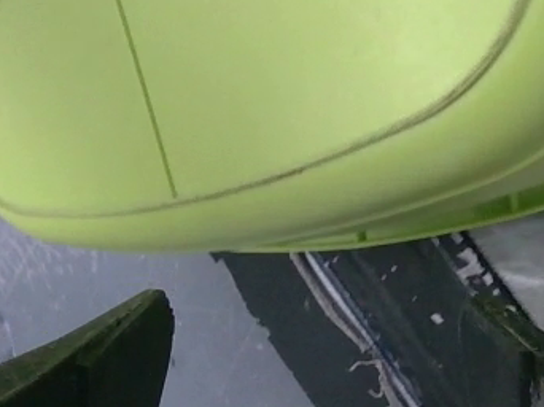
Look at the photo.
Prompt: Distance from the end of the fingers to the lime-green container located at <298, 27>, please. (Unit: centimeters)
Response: 6.2 centimeters.

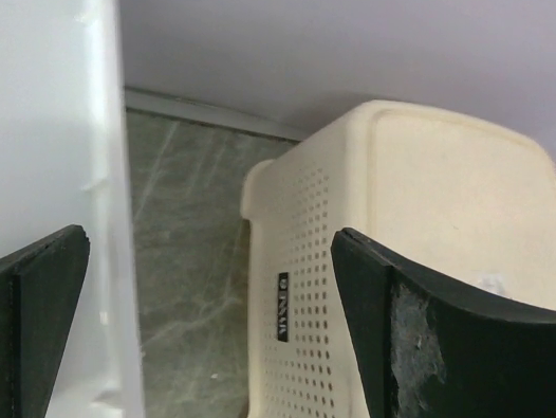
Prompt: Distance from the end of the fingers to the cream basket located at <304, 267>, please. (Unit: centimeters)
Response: 19.6 centimeters.

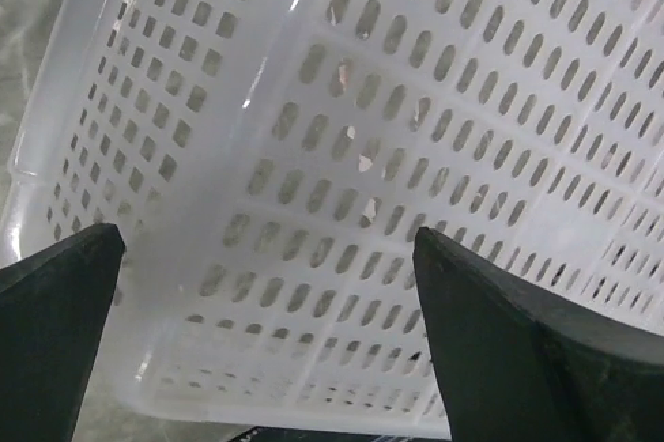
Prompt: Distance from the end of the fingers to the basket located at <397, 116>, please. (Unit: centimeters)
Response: 4.5 centimeters.

